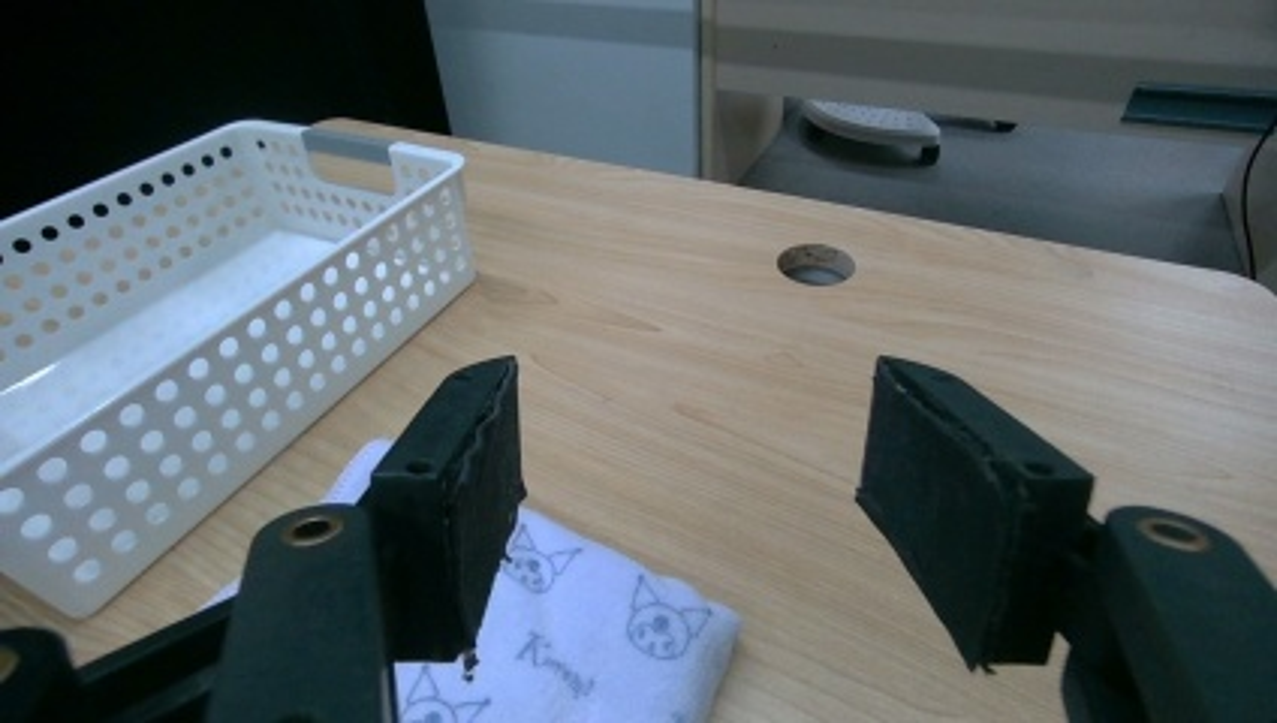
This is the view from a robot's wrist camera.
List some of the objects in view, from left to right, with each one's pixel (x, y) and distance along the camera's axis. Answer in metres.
- white plastic basket: [170, 323]; 0.418 m
- white folded towel: [573, 628]; 0.219 m

